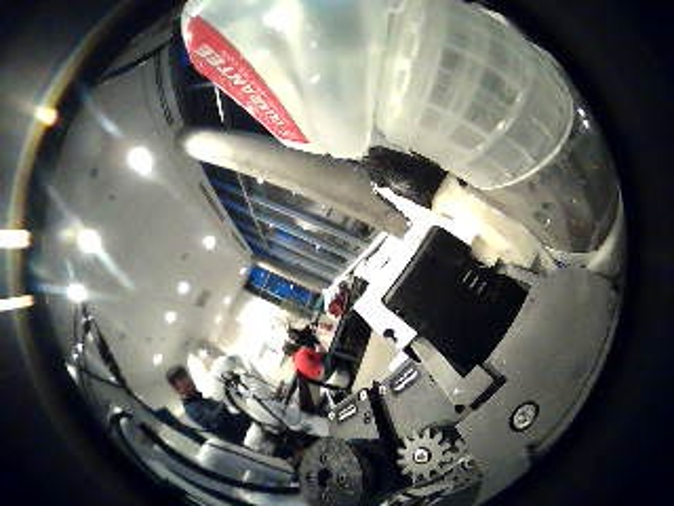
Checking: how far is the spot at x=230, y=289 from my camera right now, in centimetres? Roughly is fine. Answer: 535 centimetres
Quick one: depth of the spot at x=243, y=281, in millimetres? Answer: 6144 millimetres
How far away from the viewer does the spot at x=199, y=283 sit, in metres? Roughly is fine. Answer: 3.61 metres
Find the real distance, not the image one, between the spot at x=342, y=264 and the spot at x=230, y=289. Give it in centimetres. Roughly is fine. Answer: 440 centimetres
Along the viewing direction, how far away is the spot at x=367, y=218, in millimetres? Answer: 1852 millimetres
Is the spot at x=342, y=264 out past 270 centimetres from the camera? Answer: yes
